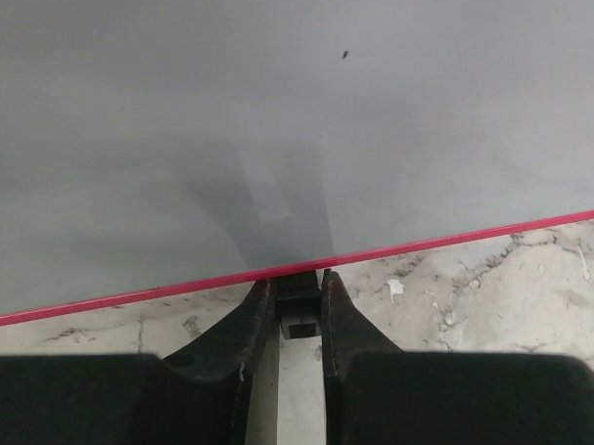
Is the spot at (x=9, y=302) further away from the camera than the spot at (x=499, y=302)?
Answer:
Nope.
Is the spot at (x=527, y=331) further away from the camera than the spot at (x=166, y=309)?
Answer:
Yep.
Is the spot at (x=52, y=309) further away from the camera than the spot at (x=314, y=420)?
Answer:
Nope.
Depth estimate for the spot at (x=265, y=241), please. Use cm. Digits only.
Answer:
13.6
